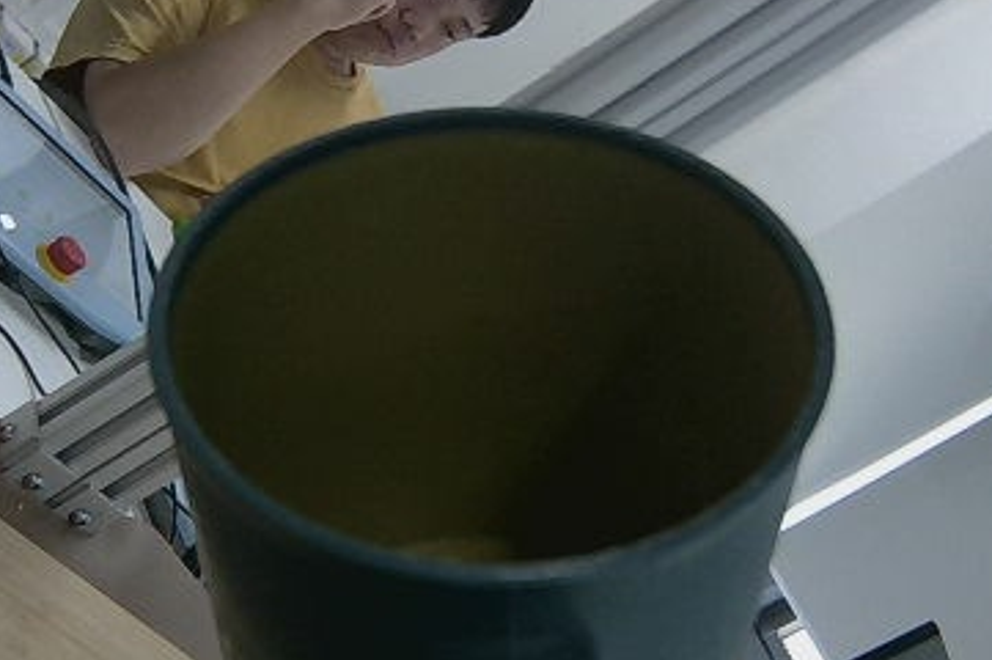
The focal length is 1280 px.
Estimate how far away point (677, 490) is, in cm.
18.6
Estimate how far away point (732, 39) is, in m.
0.522
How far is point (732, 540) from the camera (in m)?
0.128
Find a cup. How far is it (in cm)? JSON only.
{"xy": [493, 364], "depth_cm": 19.6}
